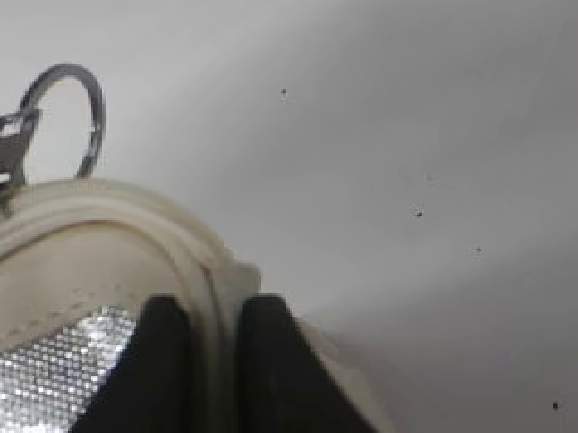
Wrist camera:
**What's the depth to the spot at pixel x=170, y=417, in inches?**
About 3.5 in

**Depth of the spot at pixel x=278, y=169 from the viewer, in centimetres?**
About 23.8 cm

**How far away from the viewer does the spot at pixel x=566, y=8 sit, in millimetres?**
About 223 mm

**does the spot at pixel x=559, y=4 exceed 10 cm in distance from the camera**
Yep

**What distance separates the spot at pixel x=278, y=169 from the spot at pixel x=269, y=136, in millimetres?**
About 10 mm

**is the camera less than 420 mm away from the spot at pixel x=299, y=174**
Yep

